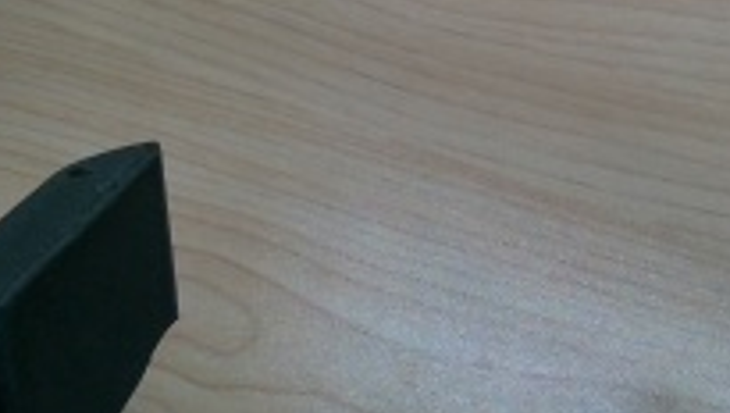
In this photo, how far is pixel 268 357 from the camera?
0.473ft

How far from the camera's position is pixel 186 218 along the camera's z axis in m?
0.160

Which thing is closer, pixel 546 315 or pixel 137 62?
pixel 546 315

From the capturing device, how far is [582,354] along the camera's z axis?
0.456 ft

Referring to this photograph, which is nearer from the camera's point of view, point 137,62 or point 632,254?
point 632,254

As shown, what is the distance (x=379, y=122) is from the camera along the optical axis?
166mm

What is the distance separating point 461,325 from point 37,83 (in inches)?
4.38

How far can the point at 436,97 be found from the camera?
168 millimetres

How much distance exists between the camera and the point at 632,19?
0.173 metres

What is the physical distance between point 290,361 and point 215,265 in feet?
0.082

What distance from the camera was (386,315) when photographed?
0.146 meters

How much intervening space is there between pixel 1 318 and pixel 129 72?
12.3cm

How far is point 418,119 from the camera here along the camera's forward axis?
16.6cm

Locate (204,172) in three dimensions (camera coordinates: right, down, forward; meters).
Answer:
(-0.033, -0.007, 0.165)

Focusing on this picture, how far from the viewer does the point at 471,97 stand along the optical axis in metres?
0.167

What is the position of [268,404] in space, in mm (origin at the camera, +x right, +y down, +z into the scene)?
(-16, 34, 140)

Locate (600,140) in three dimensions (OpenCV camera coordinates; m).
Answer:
(0.049, -0.014, 0.159)

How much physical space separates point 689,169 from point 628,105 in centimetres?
1.9

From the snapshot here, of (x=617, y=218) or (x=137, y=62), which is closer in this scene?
(x=617, y=218)

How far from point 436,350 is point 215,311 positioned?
0.042m

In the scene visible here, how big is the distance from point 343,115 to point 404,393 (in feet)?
0.201
